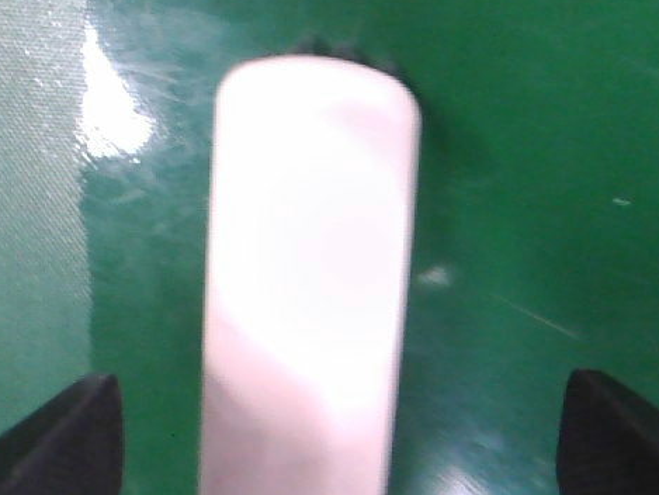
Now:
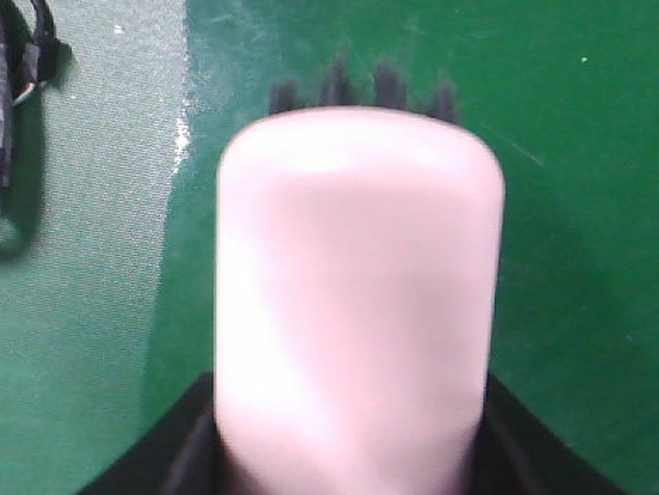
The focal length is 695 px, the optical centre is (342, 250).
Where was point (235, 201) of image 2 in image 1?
moved
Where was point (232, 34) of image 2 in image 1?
[149, 210]
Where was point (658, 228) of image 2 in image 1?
out of view
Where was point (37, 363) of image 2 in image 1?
out of view
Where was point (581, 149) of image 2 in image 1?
[620, 308]
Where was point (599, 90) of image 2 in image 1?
[639, 233]
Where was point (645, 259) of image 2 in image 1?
out of view
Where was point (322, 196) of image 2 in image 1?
moved
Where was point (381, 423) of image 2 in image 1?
moved
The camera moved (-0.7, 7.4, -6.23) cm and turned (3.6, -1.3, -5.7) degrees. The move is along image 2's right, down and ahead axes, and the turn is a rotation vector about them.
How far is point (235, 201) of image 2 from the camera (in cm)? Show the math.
Same point in image 1: it moved, so can't triangulate
Depth: about 10.3 cm
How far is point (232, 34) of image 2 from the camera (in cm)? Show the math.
Same point in image 1: (149, 210)
Lens distortion: small
With the camera's turn undone = (149, 210) rotated by (-3.6, 1.3, 5.7) degrees = (169, 236)
Parallax in y = 236 - 34 = 202 px
Pixels from centre = 236 - 250 = -14 px
Depth = (focal length * move down - pixels from centre * move ahead) / parallax = (695 * 7.4 - (-14) * (-6.23)) / 202 = (5143 - 87.22) / 202 = 5055.78 / 202 = 25.0 cm
